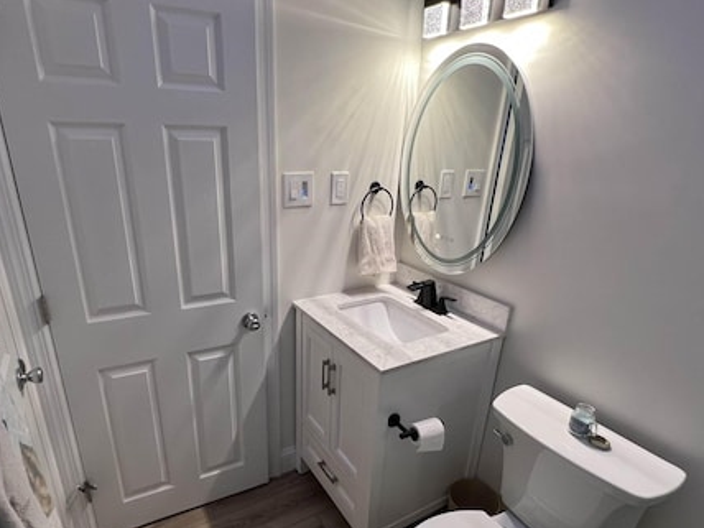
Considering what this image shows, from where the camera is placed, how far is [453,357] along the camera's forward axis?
1.42 metres

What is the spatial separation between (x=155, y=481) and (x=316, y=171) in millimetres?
1366

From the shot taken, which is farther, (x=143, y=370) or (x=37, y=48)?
(x=143, y=370)

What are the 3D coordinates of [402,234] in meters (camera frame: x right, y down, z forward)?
(0.22, -0.12, 1.96)

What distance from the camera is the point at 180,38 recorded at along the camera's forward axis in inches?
50.2

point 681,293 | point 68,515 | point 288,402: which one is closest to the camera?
point 681,293

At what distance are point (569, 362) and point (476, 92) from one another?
3.14ft

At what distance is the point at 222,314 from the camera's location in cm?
154

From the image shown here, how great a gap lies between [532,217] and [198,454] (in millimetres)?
1524

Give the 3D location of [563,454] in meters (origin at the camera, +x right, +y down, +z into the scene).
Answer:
(0.54, 0.50, 1.10)

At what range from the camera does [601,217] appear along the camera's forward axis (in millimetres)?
1252

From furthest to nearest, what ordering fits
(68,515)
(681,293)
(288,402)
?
(288,402)
(68,515)
(681,293)

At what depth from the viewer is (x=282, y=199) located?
159cm

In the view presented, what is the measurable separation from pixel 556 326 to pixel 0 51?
1736mm

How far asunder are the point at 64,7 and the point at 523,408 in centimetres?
169

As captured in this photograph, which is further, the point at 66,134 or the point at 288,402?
the point at 288,402

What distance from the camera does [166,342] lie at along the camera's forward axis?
1.45 metres

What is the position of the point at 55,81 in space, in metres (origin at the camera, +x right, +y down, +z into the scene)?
(-0.81, -0.49, 1.14)

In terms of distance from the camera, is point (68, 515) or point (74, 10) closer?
point (74, 10)

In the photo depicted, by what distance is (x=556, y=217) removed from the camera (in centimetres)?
136

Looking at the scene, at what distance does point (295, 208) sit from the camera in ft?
5.34

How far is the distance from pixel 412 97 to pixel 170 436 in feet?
5.45

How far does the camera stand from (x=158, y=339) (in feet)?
4.71
